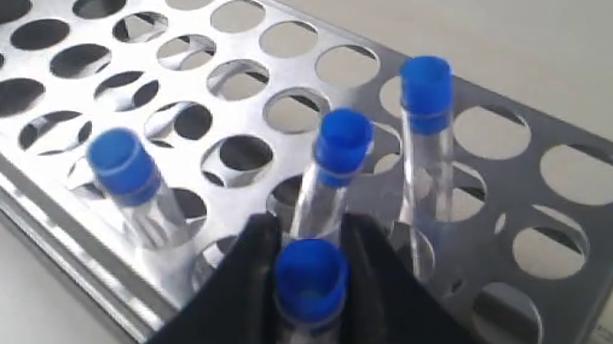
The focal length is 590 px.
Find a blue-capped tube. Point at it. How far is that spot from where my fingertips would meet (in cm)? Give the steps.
Where the fingertips would meet: at (311, 256), depth ≈ 12.0 cm
Blue-capped tube: at (427, 77), depth ≈ 13.3 cm
Ahead = object depth - fingertip depth = 13.3 - 12.0 = 1.3 cm
Right of the fingertips ≈ 2.6 cm
Down from the fingertips ≈ -3.6 cm
Total distance = √(ahead² + right² + down²) = √(1.3² + 2.6² + (-3.6)²) = 4.6 cm
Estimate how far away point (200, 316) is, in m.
0.079
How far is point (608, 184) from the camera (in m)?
0.267
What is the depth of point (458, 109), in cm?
17.8
